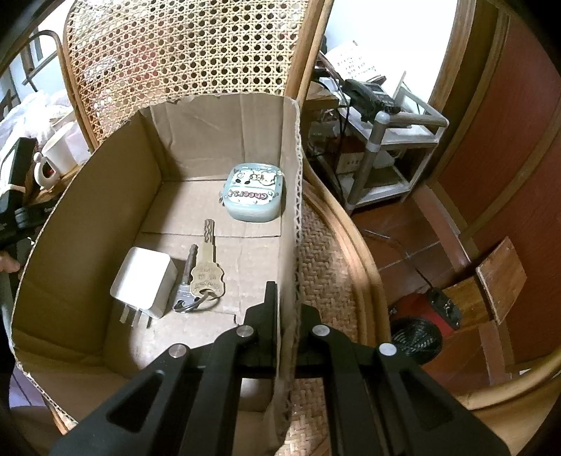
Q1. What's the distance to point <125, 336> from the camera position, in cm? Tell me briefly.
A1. The depth of point <125, 336> is 14.7 cm.

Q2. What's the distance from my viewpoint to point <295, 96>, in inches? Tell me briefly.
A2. From the viewpoint of this photo, point <295, 96> is 8.4 in away.

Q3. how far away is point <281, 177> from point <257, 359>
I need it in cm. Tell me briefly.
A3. The 3D distance between point <257, 359> and point <281, 177> comes to 17.0 cm.

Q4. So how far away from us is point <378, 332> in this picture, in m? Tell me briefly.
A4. The camera is separated from point <378, 332> by 0.158 m.

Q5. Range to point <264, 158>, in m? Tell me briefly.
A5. The distance between the lens and point <264, 158> is 0.214 m.

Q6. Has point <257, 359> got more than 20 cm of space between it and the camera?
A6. No

